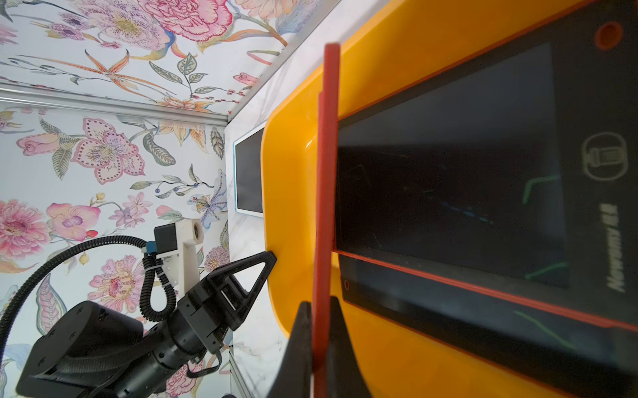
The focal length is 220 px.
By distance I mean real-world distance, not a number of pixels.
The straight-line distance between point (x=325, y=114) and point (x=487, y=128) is 0.13 m.
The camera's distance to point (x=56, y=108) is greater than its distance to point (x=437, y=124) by 0.39 m.
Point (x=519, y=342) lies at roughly 0.14 m from the camera.
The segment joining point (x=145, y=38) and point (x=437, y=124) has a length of 0.48 m.
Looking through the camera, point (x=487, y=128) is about 0.14 m away.
